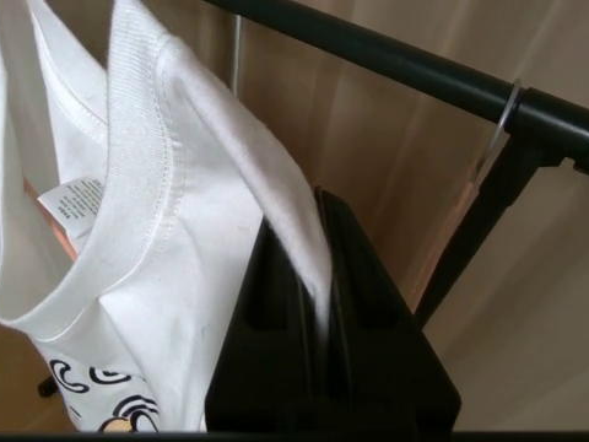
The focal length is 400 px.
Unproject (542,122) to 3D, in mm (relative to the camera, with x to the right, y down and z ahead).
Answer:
(141, -56, 230)

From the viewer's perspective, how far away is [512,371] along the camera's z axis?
596mm

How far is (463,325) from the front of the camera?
23.99 inches

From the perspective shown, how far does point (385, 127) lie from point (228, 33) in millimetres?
274

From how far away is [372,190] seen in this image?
1.924 ft

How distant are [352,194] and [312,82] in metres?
0.178

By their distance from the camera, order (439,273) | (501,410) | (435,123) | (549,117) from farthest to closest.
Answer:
(501,410) → (435,123) → (439,273) → (549,117)

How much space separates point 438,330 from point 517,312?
0.134 metres

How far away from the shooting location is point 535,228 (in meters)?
0.468

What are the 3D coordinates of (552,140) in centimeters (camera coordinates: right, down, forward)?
(14.7, -4.6, 23.0)

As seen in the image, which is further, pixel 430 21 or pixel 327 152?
pixel 327 152

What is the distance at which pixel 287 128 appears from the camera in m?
0.621

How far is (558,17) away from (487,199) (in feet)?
0.610

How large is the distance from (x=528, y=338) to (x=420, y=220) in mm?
215

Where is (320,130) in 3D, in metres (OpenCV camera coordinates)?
(0.038, -0.132, 0.581)

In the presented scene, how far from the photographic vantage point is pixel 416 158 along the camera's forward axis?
51.7 cm

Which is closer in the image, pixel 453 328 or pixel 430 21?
pixel 430 21

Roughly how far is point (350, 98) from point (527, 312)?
0.365 metres

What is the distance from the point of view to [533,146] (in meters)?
0.246

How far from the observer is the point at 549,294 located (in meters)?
0.500

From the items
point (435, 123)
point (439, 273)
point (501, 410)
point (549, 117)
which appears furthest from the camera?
point (501, 410)

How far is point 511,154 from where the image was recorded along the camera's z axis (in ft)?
0.848

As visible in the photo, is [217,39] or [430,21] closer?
[430,21]
